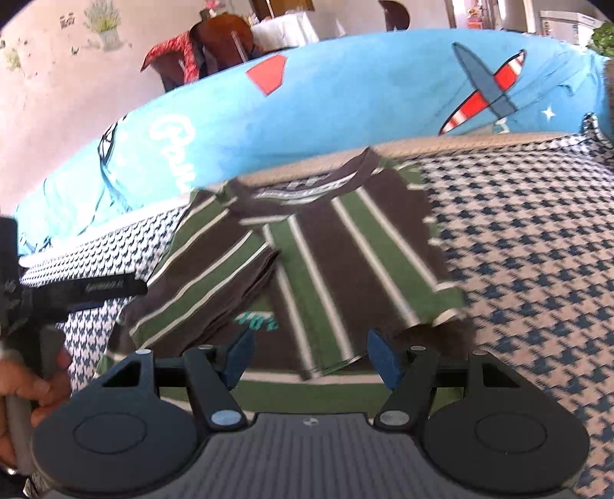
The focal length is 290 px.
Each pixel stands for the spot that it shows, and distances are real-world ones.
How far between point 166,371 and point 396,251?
195 millimetres

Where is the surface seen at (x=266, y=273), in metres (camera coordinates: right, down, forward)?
(-0.038, 0.005, 0.254)

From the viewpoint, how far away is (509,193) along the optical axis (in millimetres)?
242

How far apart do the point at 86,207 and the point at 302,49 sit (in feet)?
1.72

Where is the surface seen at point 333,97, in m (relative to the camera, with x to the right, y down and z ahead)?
(0.032, -0.228, 0.337)

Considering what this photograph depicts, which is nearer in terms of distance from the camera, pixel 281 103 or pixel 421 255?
pixel 421 255

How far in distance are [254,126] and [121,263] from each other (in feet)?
0.93

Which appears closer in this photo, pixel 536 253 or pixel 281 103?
pixel 536 253

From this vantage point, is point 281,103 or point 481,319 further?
point 281,103

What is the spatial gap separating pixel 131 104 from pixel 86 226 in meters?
1.39

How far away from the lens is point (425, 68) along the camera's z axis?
11.59 inches

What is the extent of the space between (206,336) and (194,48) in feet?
5.16

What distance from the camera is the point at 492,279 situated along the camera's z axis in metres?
0.19

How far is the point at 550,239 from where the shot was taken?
19.0 cm

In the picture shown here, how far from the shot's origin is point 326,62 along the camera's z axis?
31.3 cm

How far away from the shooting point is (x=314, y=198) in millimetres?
313

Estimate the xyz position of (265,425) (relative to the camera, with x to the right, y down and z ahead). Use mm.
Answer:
(-9, 34, 54)

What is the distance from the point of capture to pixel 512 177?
257 millimetres

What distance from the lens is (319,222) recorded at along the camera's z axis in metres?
0.28

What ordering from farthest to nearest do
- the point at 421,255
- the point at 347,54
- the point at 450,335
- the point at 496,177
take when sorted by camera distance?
the point at 347,54
the point at 496,177
the point at 421,255
the point at 450,335

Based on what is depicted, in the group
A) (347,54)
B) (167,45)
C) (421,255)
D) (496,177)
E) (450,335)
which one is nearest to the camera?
(450,335)

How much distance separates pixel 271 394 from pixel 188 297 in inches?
5.48

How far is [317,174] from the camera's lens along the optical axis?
14.34 inches
